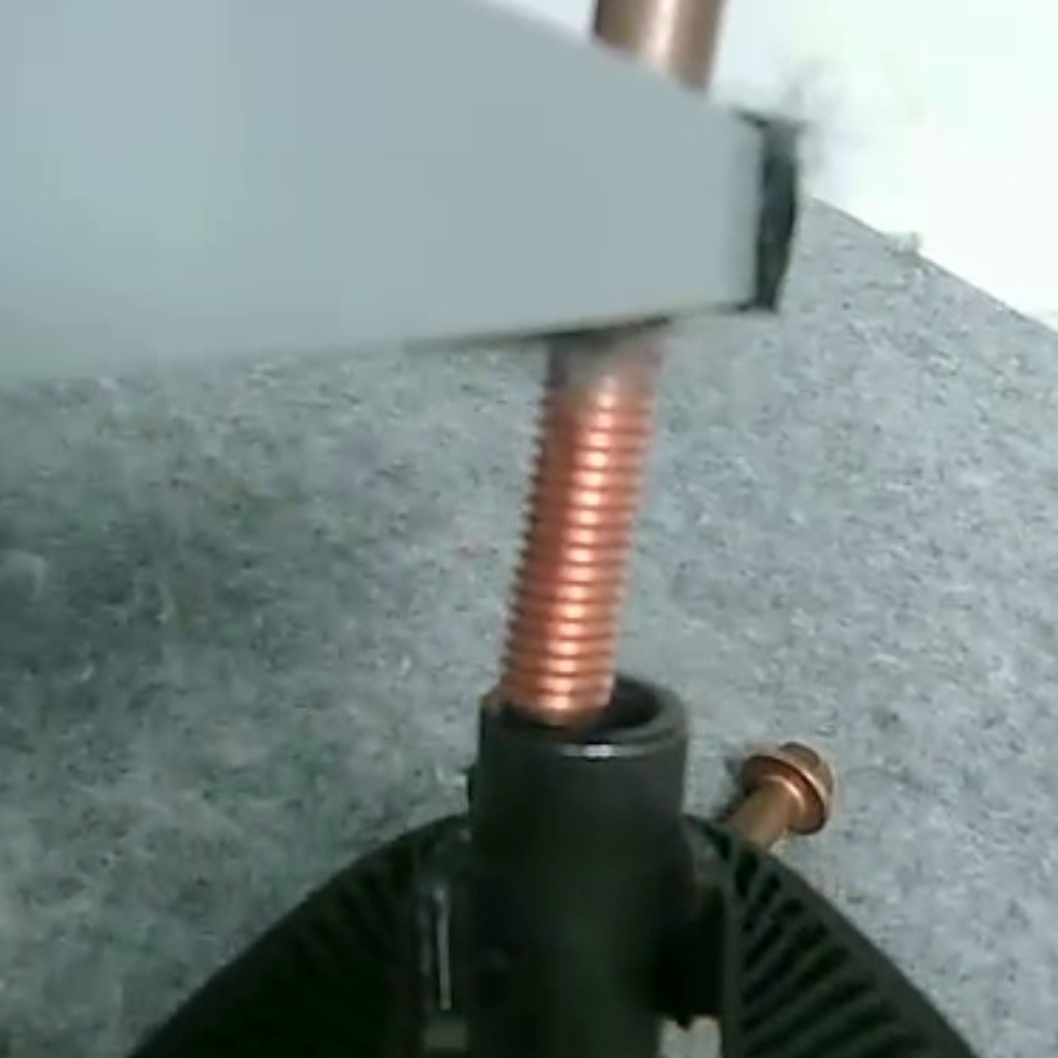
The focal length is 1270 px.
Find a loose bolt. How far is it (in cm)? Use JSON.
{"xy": [777, 785], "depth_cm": 25.7}
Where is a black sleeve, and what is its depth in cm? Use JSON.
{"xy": [576, 768], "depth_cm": 10.5}
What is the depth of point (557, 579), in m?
0.104
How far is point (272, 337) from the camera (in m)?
0.061
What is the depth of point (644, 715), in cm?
11.1
